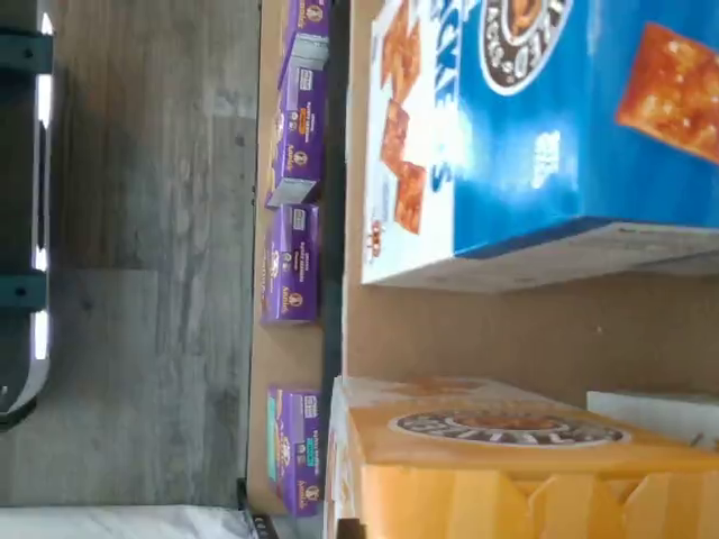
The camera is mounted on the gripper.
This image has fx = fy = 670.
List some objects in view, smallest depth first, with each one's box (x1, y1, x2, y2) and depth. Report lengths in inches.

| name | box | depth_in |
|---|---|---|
| blue cracker box | [363, 0, 719, 292] | 7.3 |
| white box | [588, 391, 719, 450] | 11.5 |
| small purple box | [267, 386, 321, 517] | 30.8 |
| small purple box | [261, 204, 319, 323] | 31.4 |
| small purple box | [266, 66, 326, 208] | 32.0 |
| small purple box | [280, 0, 330, 83] | 32.7 |

